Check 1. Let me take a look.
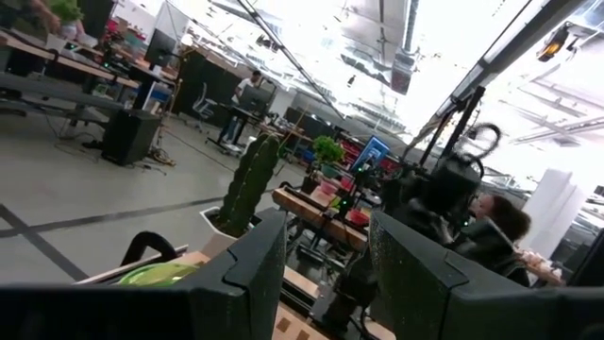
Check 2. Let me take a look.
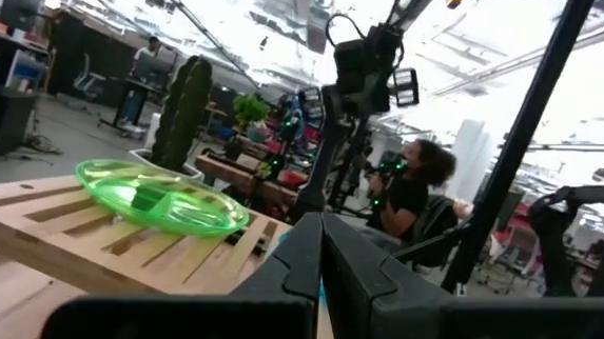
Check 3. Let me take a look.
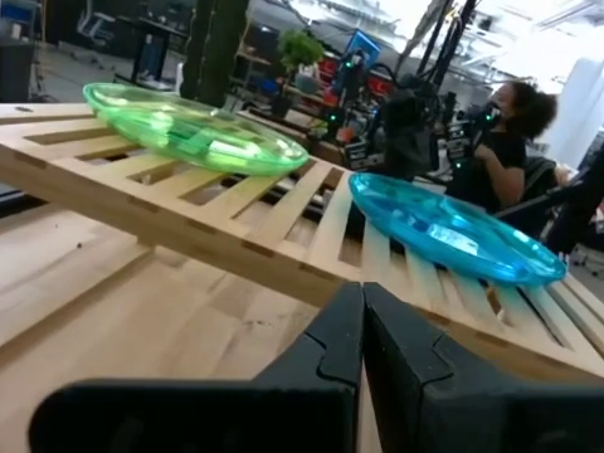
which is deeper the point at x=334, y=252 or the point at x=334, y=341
point at x=334, y=252
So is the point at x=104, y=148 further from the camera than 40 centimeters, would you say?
No.
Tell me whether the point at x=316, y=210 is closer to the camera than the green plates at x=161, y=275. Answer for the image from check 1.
No.
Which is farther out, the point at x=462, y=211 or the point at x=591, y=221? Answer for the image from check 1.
point at x=591, y=221
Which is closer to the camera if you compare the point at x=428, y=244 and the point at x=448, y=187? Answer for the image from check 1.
point at x=428, y=244
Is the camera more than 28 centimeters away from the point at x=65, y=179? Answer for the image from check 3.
No.
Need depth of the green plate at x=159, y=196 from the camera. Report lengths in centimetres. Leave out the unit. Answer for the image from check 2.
34
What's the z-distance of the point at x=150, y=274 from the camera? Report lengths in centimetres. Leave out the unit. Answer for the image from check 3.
44
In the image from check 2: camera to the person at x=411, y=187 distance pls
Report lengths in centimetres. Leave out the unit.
224
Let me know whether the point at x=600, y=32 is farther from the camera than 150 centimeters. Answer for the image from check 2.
Yes.
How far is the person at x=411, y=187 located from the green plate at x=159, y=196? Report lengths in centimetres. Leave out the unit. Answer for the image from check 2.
209
